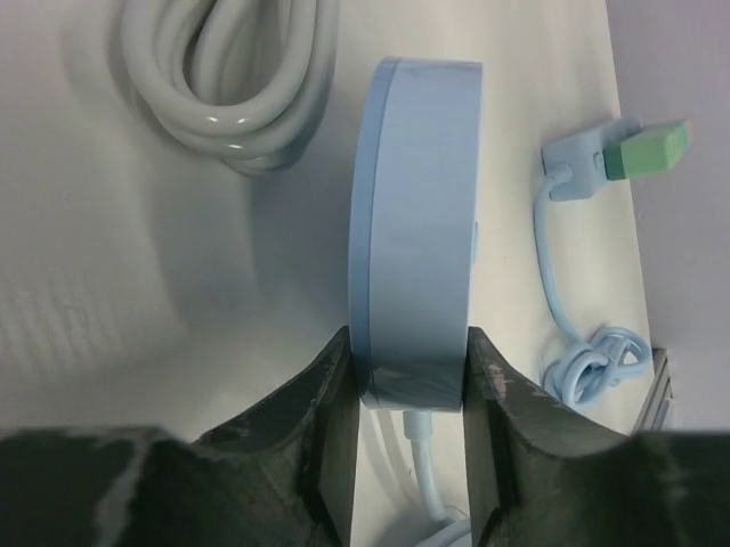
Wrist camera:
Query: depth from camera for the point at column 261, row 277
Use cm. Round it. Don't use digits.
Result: sixteen centimetres
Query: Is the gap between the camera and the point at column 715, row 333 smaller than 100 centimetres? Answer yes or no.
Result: yes
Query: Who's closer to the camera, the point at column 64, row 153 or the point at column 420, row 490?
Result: the point at column 64, row 153
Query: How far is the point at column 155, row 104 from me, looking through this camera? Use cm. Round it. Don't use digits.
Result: twelve centimetres
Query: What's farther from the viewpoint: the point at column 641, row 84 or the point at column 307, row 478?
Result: the point at column 641, row 84
